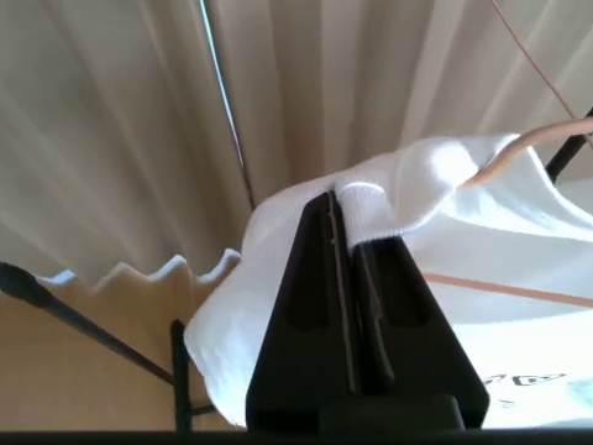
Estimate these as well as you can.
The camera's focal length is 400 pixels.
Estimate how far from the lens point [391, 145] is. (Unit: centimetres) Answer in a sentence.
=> Seen from the camera, point [391, 145] lies at a depth of 100.0 cm.
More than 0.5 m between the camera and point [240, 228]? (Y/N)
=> Y
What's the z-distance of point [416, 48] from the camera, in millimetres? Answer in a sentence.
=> Along the camera's viewing axis, point [416, 48] is 757 mm out.
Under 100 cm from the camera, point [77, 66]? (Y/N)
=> Y
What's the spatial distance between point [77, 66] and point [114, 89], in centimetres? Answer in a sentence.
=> Taking depth into account, point [77, 66] and point [114, 89] are 6.9 cm apart.
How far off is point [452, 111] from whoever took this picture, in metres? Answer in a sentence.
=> The camera sees point [452, 111] at a depth of 0.940 m.
